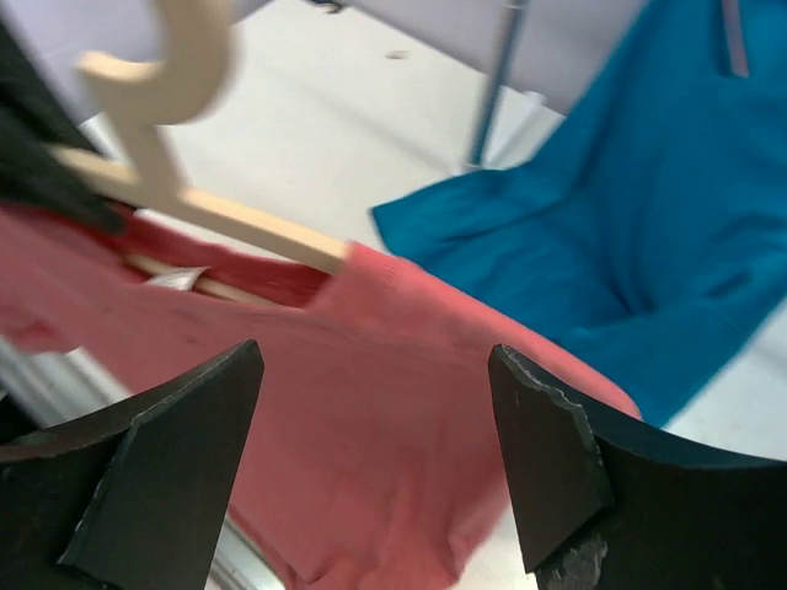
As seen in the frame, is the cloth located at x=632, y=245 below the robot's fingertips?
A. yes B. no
B
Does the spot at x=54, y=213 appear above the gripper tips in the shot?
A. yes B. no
A
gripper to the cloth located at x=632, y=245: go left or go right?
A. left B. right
B
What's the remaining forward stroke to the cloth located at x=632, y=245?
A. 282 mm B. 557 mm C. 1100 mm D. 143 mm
A
